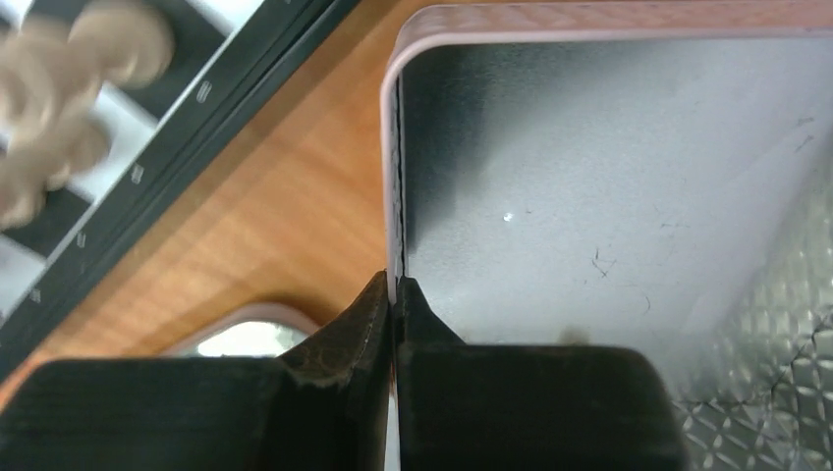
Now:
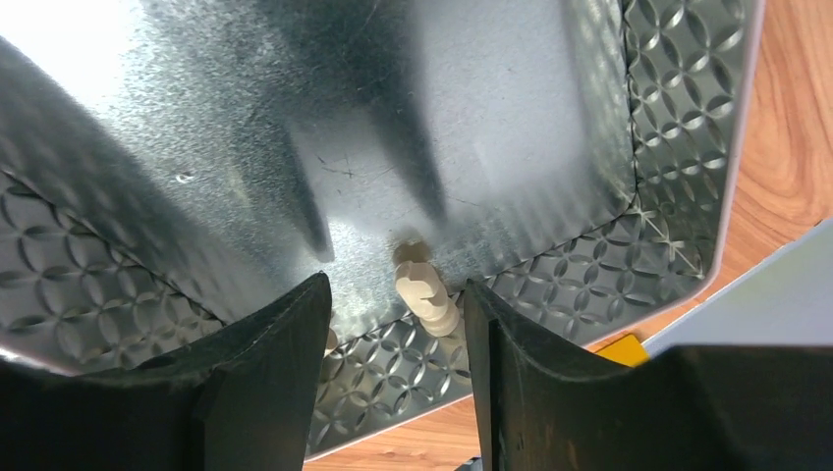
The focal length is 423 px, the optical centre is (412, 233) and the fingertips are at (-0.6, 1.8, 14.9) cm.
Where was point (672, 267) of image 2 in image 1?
[798, 467]
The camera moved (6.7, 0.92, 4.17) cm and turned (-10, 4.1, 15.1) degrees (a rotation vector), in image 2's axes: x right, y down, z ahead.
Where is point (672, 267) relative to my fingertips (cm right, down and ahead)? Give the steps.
In image 1: (798, 467)
Lens distortion: small
Without the rotation = (798, 467) rotated by (10, -4.1, -15.1) degrees = (760, 279)
Parallax in x = 760 - 672 = 88 px
Pixels from centre = 760 - 412 = 348 px
Depth = (focal length × move right - pixels from centre × move ahead) / parallax = (423 × 6.7 - 348 × 4.17) / 88 = (2834.1 - 1451.16) / 88 = 1382.94 / 88 = 15.7 cm
Right of the camera ≈ 9.8 cm
Down from the camera ≈ 1.3 cm
From the fingertips = (right, down, depth) - fingertips = (9.8, 1.3, 15.7) - (-0.6, 1.8, 14.9) = (10.4, -0.5, 0.8) cm
Between the fingers? no
